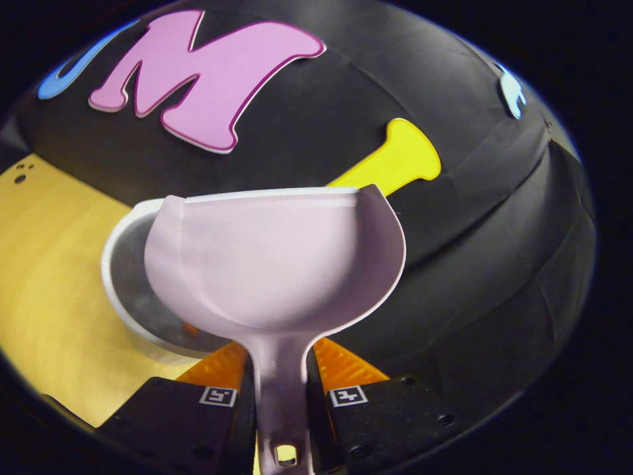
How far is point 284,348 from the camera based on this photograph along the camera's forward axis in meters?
0.109

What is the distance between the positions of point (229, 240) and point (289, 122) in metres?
0.258

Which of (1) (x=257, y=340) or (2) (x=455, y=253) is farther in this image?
(2) (x=455, y=253)

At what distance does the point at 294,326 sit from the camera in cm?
14.4

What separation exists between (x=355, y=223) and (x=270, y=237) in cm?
7.9

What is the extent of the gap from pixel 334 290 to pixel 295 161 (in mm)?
284

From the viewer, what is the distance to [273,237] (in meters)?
0.182

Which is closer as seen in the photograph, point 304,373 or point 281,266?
point 304,373

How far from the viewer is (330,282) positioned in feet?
0.559

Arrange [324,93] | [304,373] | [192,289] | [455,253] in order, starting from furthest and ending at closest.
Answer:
[455,253]
[324,93]
[192,289]
[304,373]

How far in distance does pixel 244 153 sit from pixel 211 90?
0.492 feet

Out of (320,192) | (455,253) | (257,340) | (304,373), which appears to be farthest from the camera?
(455,253)

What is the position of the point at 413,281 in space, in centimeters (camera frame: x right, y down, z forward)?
(29.0, 14.1, 56.5)

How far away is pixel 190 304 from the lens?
129mm

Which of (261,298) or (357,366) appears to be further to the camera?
(261,298)

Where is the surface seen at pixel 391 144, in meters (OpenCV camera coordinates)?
(0.145, -0.192, 0.342)

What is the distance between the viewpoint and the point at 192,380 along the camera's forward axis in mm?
66

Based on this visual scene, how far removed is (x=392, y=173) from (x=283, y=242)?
0.310 metres

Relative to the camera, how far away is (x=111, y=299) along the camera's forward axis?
0.128 meters

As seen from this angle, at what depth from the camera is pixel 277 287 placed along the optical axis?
0.544 ft

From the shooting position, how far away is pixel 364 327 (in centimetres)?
65.7

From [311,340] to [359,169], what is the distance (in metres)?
0.349

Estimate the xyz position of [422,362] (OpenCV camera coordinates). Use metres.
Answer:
(0.470, 0.564, 0.646)
